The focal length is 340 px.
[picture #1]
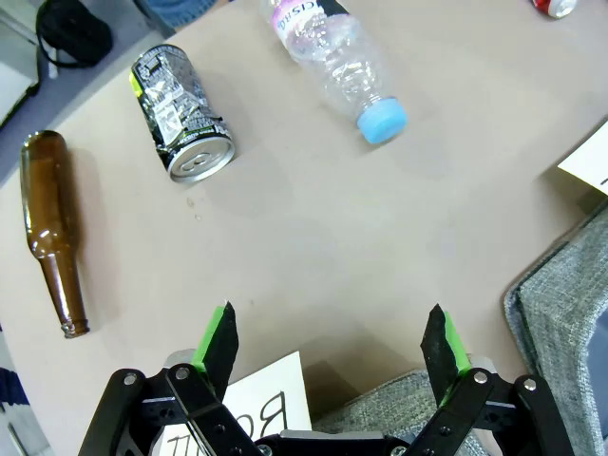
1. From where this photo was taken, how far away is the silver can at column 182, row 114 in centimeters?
21.8 centimetres
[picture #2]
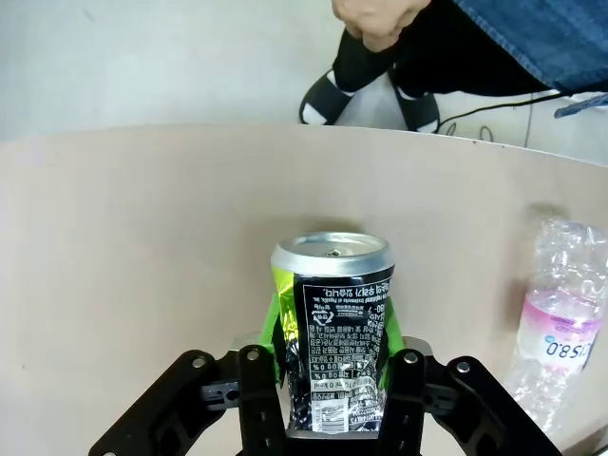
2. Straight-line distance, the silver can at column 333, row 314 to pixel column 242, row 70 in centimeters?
80.1 centimetres
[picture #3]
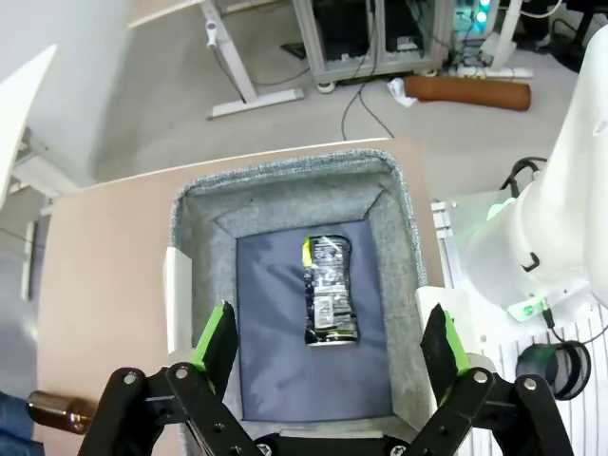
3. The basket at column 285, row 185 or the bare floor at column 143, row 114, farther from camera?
the bare floor
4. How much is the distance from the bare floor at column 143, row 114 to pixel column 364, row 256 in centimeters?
177.0 centimetres
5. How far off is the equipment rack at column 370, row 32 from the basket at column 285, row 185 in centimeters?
125.3 centimetres
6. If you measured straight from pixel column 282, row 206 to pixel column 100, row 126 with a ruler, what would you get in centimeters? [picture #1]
20.8 centimetres
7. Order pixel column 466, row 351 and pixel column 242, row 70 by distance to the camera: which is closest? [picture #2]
pixel column 466, row 351
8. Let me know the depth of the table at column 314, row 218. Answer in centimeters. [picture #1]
24.5 centimetres
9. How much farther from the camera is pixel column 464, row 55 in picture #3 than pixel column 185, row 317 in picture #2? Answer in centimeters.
121.4 centimetres
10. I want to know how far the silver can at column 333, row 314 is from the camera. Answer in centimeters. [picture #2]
11.6 centimetres
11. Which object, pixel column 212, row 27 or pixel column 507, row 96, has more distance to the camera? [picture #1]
pixel column 212, row 27
